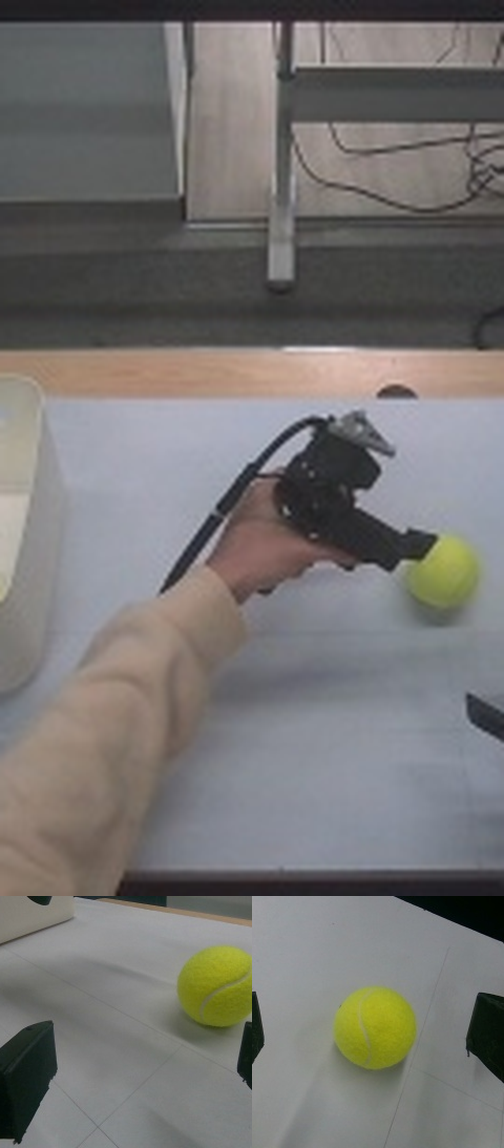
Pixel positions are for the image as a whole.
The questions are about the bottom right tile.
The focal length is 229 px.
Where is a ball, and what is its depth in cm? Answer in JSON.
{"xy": [375, 1026], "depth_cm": 15.7}
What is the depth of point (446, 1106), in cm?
20.1
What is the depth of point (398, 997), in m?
0.175
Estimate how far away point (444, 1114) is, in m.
0.197
